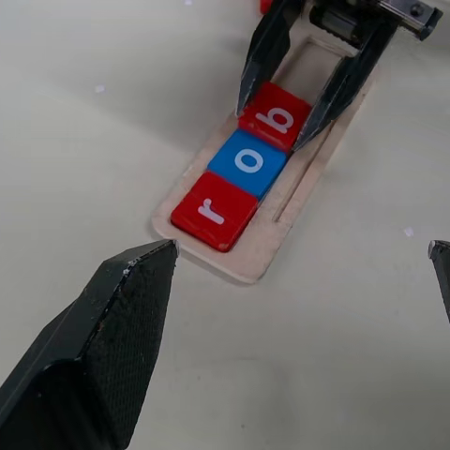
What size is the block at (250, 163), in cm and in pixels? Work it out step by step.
Real size: about 3.1 cm
Edge pixels: (221, 147), (275, 178)
Apparent size = sqrt((275 - 221)^2 + (178 - 147)^2) = 62 px
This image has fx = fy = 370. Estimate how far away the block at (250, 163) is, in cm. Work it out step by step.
Distance = focal length * real size / apparent size = 370 * 3.1 / 62 = 18.5 cm
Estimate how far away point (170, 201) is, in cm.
17.9
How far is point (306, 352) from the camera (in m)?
0.159
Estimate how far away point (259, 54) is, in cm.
18.8
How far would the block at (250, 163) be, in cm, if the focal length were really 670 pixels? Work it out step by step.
Distance = focal length * real size / apparent size = 670 * 3.1 / 62 = 33.5 cm
